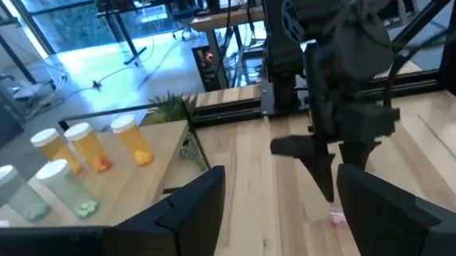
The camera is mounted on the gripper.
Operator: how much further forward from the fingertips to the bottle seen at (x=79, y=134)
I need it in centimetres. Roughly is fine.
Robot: 17 centimetres
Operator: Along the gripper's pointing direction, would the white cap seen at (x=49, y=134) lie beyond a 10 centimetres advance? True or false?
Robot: true
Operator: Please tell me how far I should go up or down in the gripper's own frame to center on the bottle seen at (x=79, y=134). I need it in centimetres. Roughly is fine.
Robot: down by 4 centimetres
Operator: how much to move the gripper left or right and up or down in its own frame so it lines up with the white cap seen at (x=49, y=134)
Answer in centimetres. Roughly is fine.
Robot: left by 25 centimetres; down by 5 centimetres
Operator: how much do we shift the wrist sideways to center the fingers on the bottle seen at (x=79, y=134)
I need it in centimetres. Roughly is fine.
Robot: left by 21 centimetres
